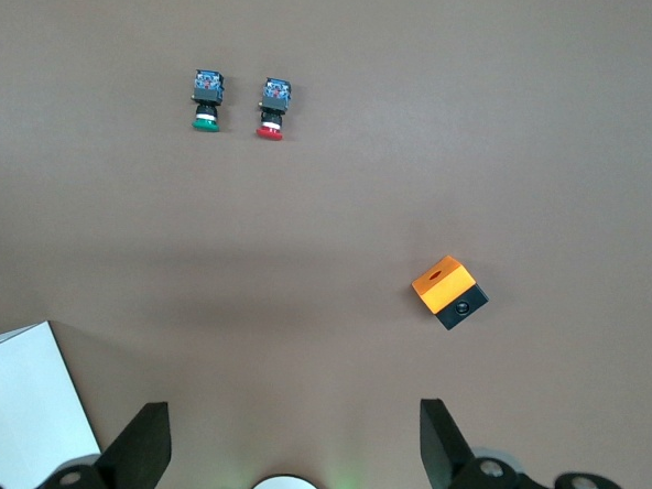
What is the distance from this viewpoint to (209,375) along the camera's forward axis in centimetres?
69.5

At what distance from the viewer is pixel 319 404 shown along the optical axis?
0.698m

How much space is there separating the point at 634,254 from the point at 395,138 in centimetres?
40.4

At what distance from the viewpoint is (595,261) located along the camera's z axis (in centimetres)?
64.6

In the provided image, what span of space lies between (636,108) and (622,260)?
222mm

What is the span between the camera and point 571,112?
2.012 feet

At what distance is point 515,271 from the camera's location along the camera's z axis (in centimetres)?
65.3

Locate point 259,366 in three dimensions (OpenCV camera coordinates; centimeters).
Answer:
(-10.9, 19.9, 69.0)

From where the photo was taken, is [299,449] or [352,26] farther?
[299,449]

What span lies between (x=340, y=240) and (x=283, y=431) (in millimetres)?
338

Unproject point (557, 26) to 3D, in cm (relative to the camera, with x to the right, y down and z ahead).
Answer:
(32.2, -30.3, 59.6)

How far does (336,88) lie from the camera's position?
618 millimetres

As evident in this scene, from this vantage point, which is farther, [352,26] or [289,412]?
[289,412]

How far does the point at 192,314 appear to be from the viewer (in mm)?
679

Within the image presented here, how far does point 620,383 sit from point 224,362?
0.640 metres

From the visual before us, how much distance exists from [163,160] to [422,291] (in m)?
0.429

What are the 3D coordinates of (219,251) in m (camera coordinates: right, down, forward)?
(-0.165, 0.011, 0.662)

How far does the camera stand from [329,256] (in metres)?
0.658

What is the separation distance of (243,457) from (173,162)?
0.503 meters

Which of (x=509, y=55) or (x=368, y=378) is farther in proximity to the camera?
(x=368, y=378)

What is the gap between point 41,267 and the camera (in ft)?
2.209
